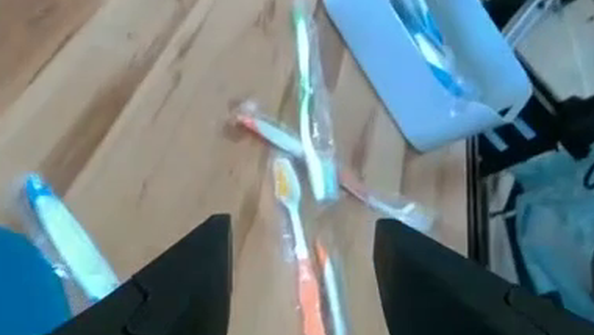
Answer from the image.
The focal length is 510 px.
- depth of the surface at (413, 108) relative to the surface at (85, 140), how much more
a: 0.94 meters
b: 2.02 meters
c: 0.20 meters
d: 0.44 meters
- c
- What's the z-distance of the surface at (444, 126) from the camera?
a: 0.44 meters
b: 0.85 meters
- a
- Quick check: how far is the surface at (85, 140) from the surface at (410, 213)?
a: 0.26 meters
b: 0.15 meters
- a
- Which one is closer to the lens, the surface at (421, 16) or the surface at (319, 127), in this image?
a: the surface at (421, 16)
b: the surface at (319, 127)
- b
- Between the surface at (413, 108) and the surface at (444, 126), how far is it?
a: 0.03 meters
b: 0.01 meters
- a
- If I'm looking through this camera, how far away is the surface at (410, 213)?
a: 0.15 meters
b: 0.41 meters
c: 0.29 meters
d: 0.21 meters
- b
